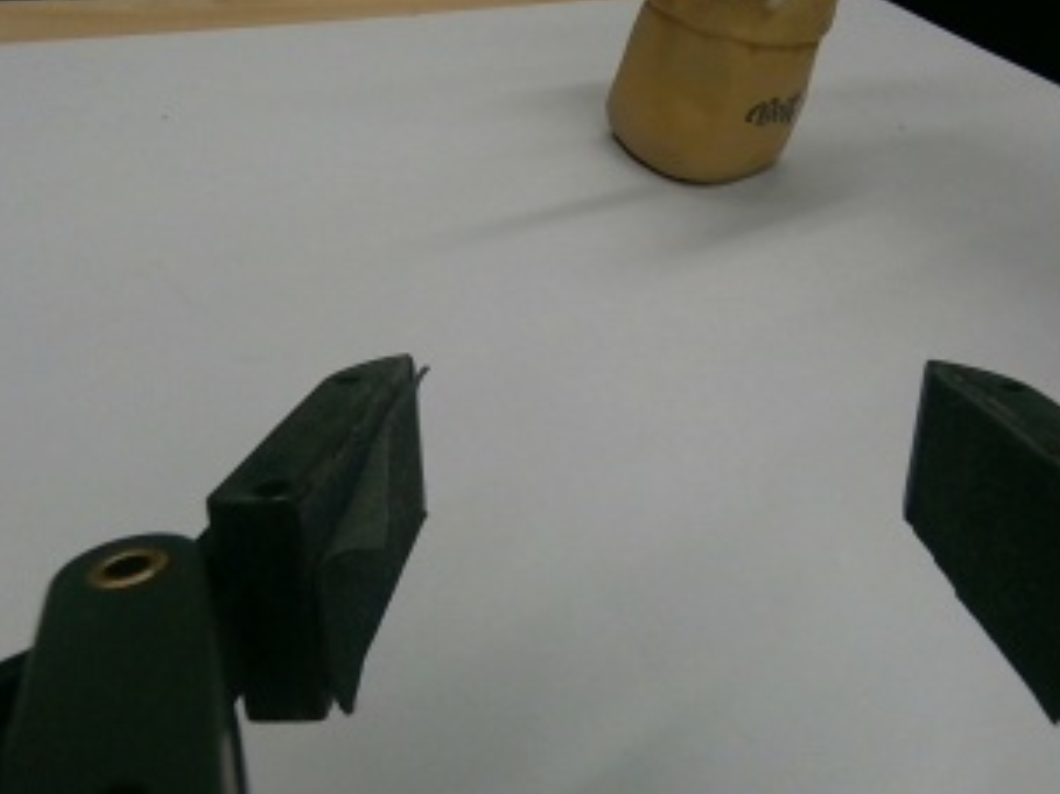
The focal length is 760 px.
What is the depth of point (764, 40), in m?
0.28
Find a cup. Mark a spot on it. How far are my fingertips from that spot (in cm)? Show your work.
Where the fingertips would meet: at (656, 425), depth ≈ 11.4 cm
Cup: at (718, 75), depth ≈ 28.8 cm
Forward = object depth − fingertip depth = 28.8 − 11.4 = 17.4 cm
Right of the fingertips ≈ 3.9 cm
Down from the fingertips ≈ -12.1 cm
Straight-line distance = √(forward² + right² + down²) = √(17.4² + 3.9² + (-12.1)²) = 21.5 cm
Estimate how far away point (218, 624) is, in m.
0.06
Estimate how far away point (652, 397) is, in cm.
22.4
